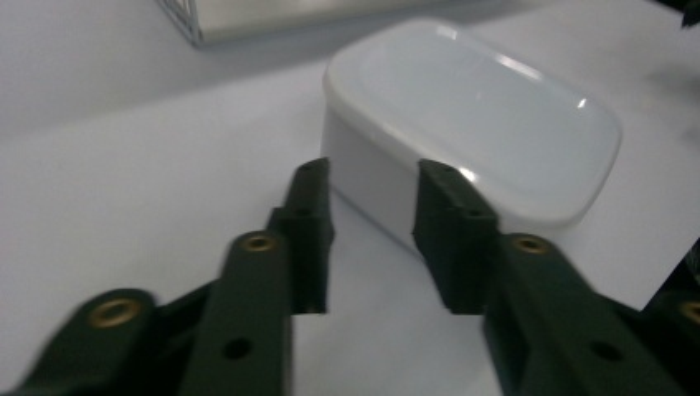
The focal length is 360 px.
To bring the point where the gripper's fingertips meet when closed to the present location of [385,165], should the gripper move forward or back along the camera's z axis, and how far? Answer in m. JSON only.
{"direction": "forward", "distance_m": 0.051}

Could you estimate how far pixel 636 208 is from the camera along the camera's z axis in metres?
0.232

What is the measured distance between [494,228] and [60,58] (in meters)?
0.275

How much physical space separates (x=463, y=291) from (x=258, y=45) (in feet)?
0.827

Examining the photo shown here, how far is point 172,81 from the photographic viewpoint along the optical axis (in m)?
0.229

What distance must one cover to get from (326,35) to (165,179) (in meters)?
0.188

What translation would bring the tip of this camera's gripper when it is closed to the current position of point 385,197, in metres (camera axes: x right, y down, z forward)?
(0.007, -0.003, 0.061)

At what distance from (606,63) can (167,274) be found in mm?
435

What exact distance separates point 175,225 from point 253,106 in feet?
0.316

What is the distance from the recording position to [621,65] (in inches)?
14.46

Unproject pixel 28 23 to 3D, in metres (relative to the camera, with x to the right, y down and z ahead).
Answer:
(-0.214, -0.116, 0.238)

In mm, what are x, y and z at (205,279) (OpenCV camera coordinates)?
(-62, 35, 154)

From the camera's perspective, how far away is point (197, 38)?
0.254 m

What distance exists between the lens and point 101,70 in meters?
0.224

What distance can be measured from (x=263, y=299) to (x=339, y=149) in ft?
0.399

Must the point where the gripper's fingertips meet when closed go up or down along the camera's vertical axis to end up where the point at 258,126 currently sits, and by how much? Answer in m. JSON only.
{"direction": "up", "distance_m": 0.046}

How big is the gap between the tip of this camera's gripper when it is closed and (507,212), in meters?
0.052

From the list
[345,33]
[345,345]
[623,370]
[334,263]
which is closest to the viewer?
[623,370]

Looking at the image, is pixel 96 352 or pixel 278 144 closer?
pixel 96 352

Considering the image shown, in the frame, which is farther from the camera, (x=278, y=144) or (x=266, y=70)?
(x=266, y=70)

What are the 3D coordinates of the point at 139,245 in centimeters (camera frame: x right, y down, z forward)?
(-9.3, 2.1, 15.7)

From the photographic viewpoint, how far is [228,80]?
0.787 feet

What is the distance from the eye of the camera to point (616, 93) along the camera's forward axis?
0.327m

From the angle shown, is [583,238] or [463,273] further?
[583,238]

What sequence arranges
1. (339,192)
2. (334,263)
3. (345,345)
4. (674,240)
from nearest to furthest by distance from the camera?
(345,345)
(334,263)
(339,192)
(674,240)

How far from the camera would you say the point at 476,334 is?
15.9cm

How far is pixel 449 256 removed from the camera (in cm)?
8.5
